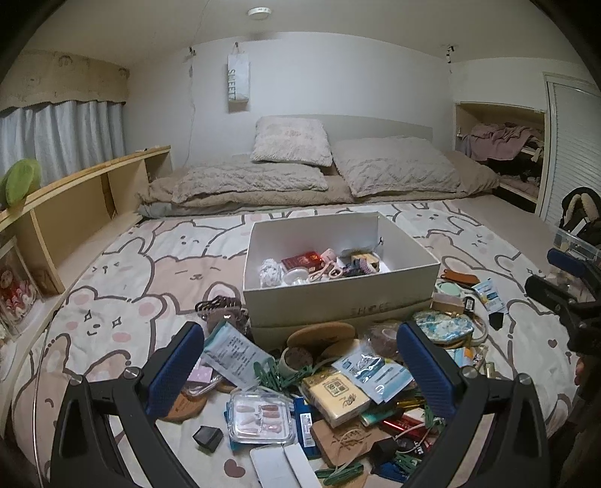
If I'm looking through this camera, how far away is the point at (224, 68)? 932 mm
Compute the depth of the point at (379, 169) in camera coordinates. 967 mm
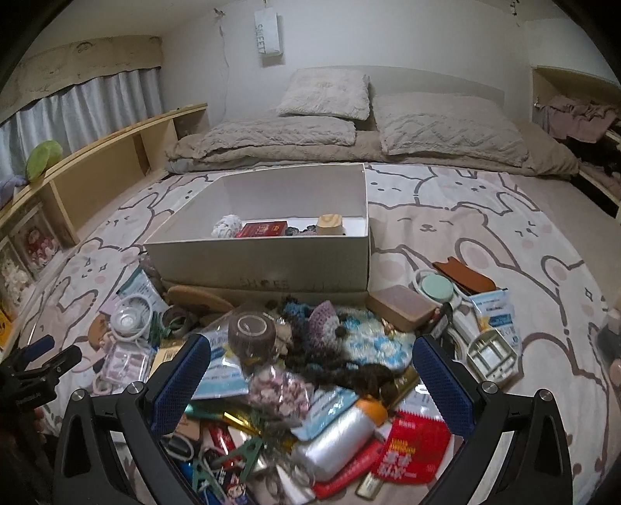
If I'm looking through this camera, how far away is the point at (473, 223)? 435 mm
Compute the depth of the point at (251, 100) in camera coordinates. 1072 mm
